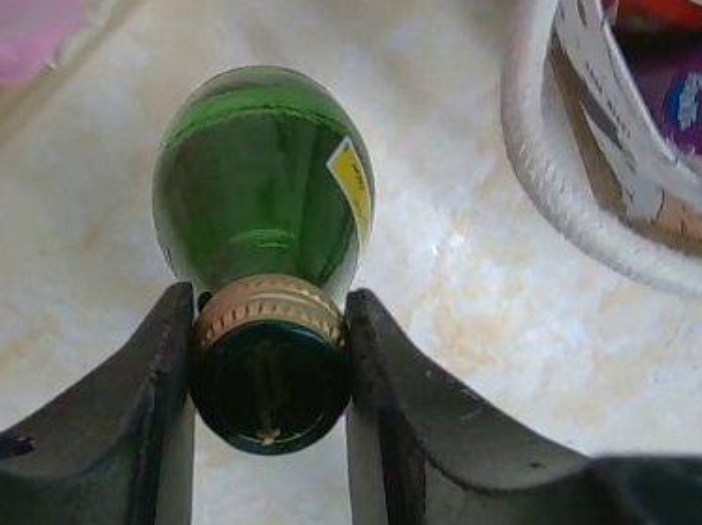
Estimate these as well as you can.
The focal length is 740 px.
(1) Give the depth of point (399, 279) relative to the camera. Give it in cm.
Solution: 40.6 cm
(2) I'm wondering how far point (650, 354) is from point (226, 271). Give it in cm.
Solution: 33.0 cm
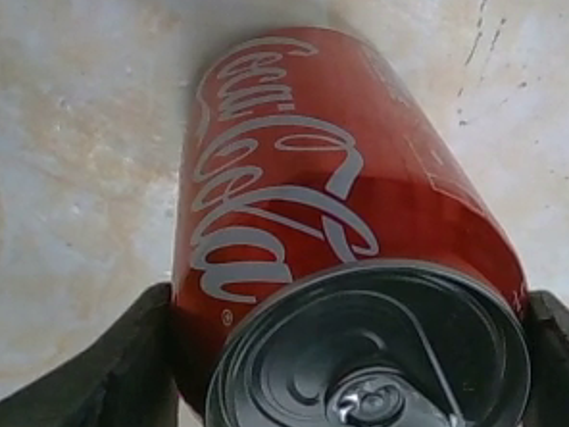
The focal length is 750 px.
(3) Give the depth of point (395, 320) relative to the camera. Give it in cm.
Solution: 11.8 cm
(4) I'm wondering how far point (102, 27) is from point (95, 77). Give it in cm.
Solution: 1.4 cm
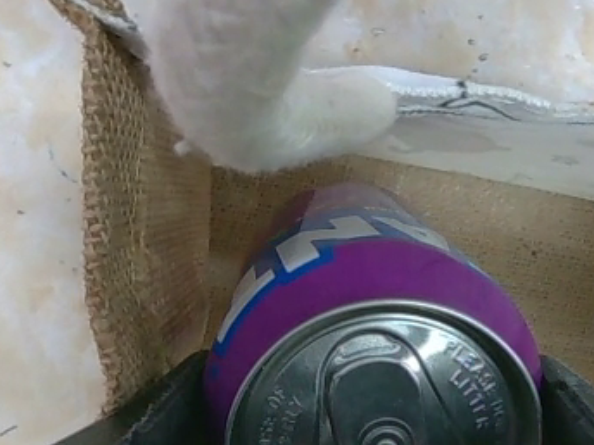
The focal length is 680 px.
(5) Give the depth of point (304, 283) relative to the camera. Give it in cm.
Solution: 11.4 cm
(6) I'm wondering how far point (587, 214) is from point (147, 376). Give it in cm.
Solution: 20.1 cm
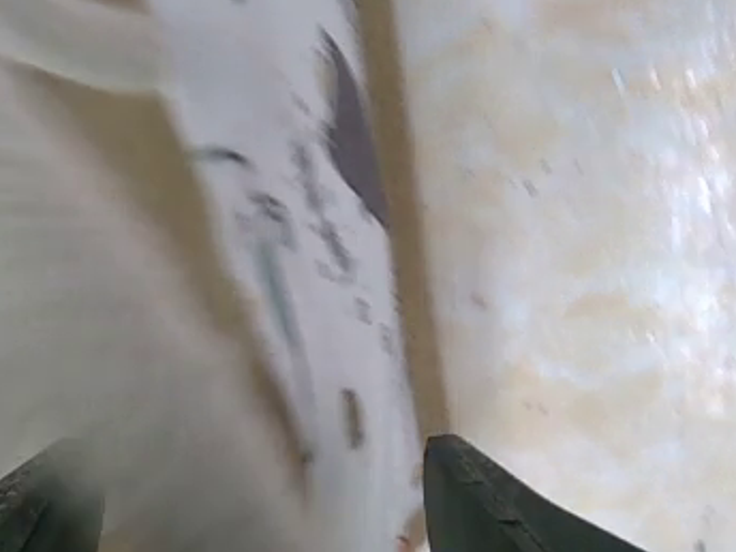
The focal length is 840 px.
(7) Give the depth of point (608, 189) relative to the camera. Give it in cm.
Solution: 26.8 cm
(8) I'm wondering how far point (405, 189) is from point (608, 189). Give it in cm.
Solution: 6.2 cm
